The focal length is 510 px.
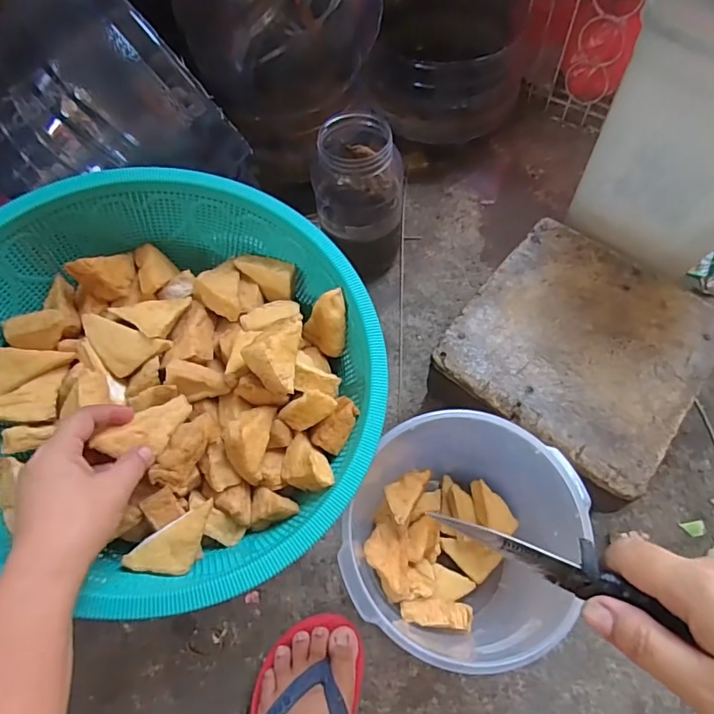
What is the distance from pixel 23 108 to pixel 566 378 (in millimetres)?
574

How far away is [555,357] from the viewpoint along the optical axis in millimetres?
546

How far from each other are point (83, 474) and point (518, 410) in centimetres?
39.1

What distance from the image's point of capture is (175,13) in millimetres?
618

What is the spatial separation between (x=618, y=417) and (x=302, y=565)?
0.38 meters

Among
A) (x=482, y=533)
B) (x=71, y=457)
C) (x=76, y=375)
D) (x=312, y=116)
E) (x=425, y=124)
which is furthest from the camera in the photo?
(x=425, y=124)

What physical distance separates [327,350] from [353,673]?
0.32m

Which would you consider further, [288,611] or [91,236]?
[288,611]

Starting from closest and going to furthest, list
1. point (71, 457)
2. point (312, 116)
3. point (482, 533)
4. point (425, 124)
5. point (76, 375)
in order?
point (482, 533)
point (71, 457)
point (76, 375)
point (312, 116)
point (425, 124)

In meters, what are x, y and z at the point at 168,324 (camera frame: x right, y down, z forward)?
(-0.175, -0.030, 0.477)

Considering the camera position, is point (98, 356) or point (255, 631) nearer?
point (98, 356)

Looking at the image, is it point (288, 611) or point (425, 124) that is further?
point (425, 124)

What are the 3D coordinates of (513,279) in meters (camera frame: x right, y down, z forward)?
(0.179, -0.089, 0.587)

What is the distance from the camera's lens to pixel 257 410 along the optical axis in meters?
0.45

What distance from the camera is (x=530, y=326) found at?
56.2 cm

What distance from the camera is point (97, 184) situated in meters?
0.45

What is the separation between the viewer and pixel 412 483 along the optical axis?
1.809ft

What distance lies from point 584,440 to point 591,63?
600mm

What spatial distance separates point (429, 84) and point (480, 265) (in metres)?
0.27

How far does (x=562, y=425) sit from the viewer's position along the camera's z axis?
514 millimetres

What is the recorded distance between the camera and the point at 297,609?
567mm

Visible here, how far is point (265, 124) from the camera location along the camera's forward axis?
713 mm

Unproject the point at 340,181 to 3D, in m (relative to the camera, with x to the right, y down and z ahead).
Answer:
(-0.020, -0.214, 0.625)
